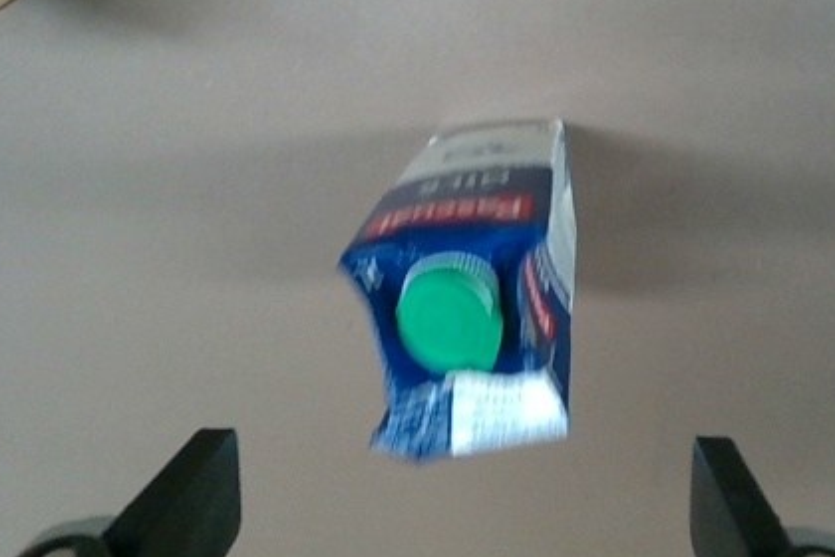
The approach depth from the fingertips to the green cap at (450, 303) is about 7.0 centimeters.
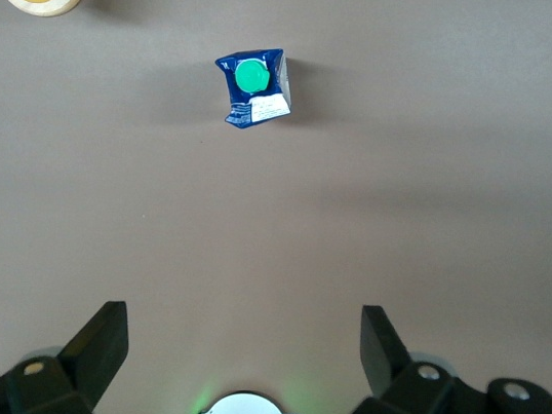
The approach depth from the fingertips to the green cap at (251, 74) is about 23.3 centimeters.
